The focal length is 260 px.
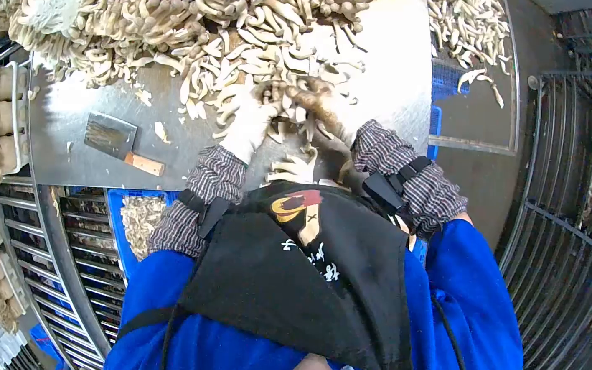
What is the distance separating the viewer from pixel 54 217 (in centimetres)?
69.7

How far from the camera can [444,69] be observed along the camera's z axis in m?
0.694

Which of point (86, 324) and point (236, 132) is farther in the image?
point (86, 324)

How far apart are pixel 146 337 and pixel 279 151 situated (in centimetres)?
48.2

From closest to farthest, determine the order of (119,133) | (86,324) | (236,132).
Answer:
(236,132)
(119,133)
(86,324)

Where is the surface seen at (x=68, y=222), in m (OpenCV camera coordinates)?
(-1.462, 0.244, 1.154)

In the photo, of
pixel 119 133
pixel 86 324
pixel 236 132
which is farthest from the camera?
pixel 86 324

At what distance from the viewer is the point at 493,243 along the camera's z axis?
65.27 inches

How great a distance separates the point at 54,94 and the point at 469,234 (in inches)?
42.74

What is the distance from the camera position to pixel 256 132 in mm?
433

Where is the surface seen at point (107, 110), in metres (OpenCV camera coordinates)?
(-0.506, -0.208, 0.534)

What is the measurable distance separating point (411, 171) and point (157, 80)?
592 mm

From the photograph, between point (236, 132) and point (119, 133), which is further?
point (119, 133)

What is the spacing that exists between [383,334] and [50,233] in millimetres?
1207

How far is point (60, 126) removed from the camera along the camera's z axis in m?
0.526

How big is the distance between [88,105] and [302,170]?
632 mm

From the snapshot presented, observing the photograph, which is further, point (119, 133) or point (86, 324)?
point (86, 324)

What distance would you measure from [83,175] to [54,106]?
0.262 meters

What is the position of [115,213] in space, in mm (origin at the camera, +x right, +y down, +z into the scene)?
(-972, 156, 1126)

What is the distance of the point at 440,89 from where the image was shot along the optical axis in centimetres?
73.5

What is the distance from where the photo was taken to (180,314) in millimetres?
223

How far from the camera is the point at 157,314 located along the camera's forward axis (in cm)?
22.4

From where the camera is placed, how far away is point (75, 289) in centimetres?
75.6
